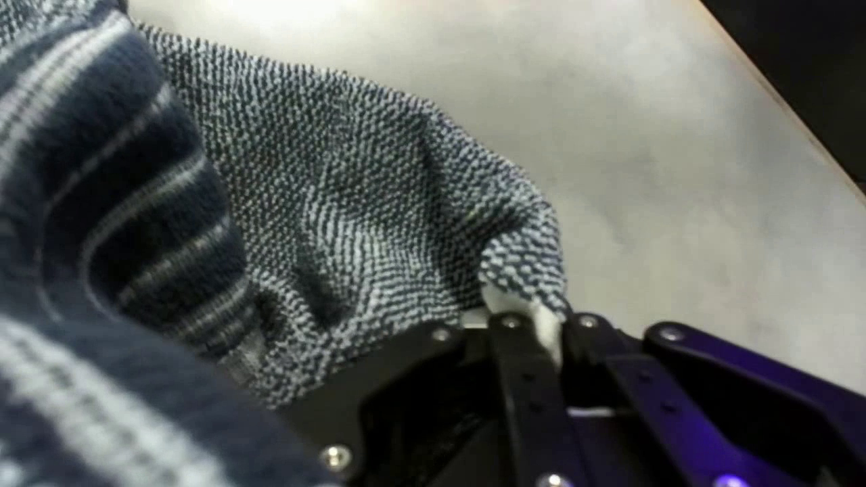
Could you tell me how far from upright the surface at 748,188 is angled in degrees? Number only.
90
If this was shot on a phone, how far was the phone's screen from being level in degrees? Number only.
20
